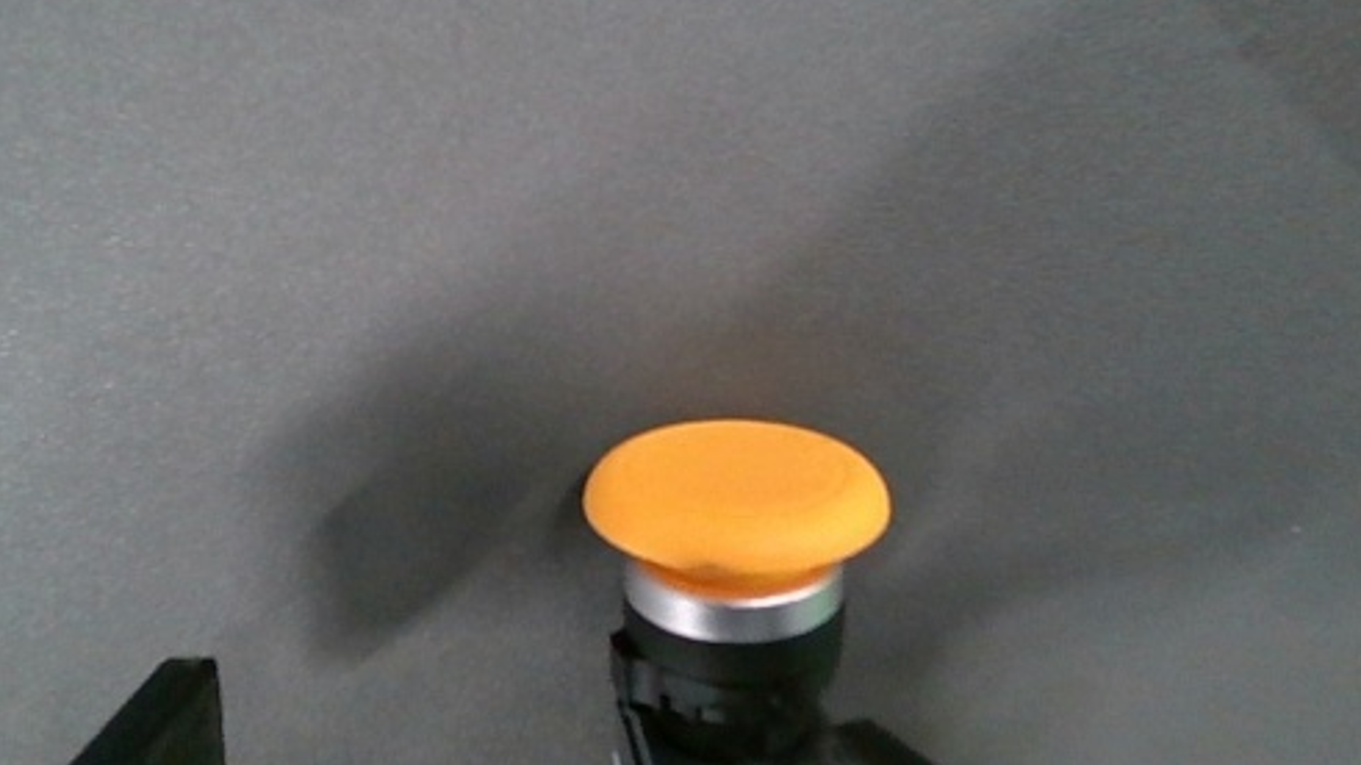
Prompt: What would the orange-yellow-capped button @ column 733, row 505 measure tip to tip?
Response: 0.037m.

